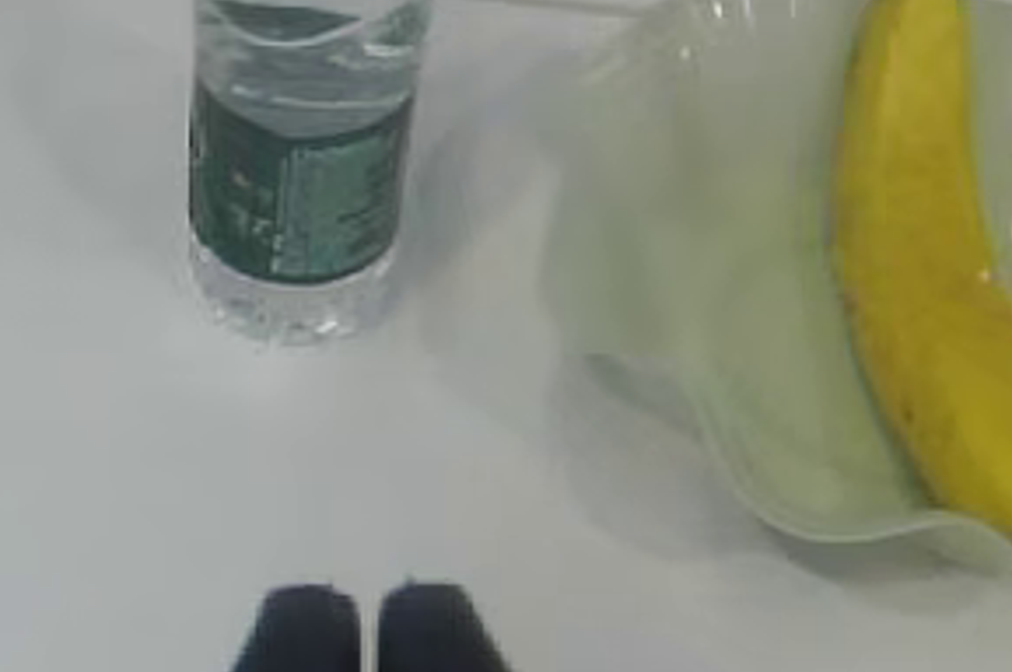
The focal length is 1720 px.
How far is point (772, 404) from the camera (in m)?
0.469
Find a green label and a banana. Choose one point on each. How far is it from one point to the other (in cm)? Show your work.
Green label: at (299, 211), depth ≈ 42.8 cm
Banana: at (968, 400), depth ≈ 42.3 cm
Gap across the image ≈ 17.0 cm
Depth gap = 42.8 - 42.3 = 0.5 cm
Distance = sqrt(gap across the image^2 + depth gap^2) = sqrt(17.0^2 + 0.5^2) = 17.0 cm
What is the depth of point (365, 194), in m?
0.432
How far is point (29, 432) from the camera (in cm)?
44.5
